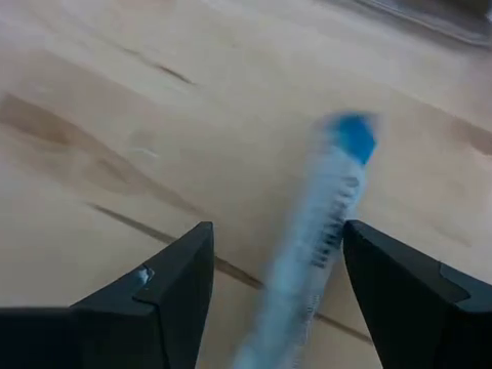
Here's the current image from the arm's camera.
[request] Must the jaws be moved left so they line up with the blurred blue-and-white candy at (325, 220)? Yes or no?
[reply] No
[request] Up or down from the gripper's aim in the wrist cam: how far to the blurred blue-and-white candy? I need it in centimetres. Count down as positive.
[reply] -0.5
